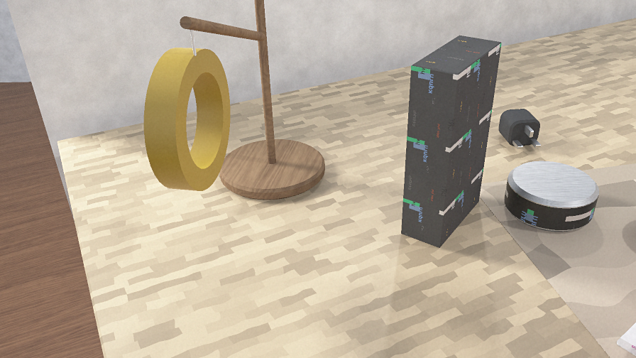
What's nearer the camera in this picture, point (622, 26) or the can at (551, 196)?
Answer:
Should be the can at (551, 196).
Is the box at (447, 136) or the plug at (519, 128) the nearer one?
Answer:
That's the box.
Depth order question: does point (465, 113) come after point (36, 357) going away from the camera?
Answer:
no
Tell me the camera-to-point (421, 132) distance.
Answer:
48.4 centimeters or so.
